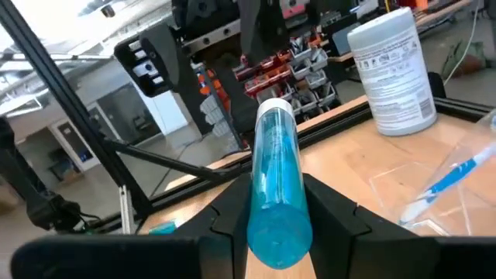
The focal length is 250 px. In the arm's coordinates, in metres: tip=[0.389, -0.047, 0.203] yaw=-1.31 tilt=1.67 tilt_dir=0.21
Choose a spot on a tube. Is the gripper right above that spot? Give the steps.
Tube: at (280, 227)
Going straight down, the gripper lands at: (273, 183)
Error right in the image ≈ 0.000 m
Error up in the image ≈ -0.036 m
Image right, in the arm's axes = (cos(yaw), sin(yaw)) = (cos(-1.31), sin(-1.31)) = (0.258, -0.966)
Image up, in the arm's axes = (-sin(yaw), cos(yaw)) = (0.966, 0.258)
Move = error right × image right + error up × image up = 0.000 × (0.258, -0.966) + (-0.036) × (0.966, 0.258) = (-0.035, -0.009) m
New position = tip + move = (0.389, -0.047) + (-0.035, -0.009) = (0.354, -0.056) m
Distance to move = √((-0.035)² + (-0.009)²) = 0.036 m
Lined up (within 0.02 m)? 0.036 ≥ 0.02, so no
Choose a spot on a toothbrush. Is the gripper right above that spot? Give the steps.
Toothbrush: at (421, 204)
Going straight down, the gripper lands at: (273, 183)
Error right in the image ≈ 0.115 m
Error up in the image ≈ 0.125 m, after correcting for the viewing angle (in raw pixels, the point is below the landing spot)
Image right, in the arm's axes = (cos(yaw), sin(yaw)) = (cos(-1.31), sin(-1.31)) = (0.258, -0.966)
Image up, in the arm's axes = (-sin(yaw), cos(yaw)) = (0.966, 0.258)
Move = error right × image right + error up × image up = 0.115 × (0.258, -0.966) + 0.125 × (0.966, 0.258) = (0.150, -0.079) m
New position = tip + move = (0.389, -0.047) + (0.150, -0.079) = (0.539, -0.126) m
Distance to move = √(0.150² + (-0.079)²) = 0.170 m
Lined up (within 0.02 m)? 0.170 ≥ 0.02, so no
